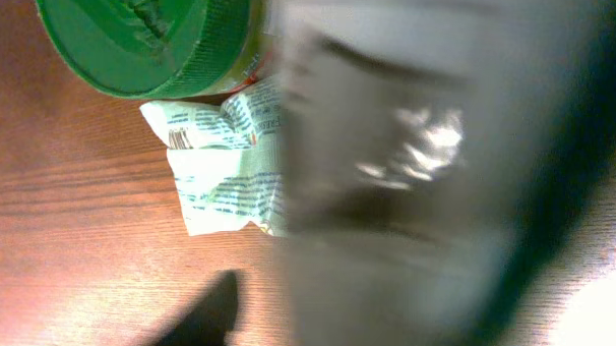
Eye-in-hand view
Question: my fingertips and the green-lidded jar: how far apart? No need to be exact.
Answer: 0.09m.

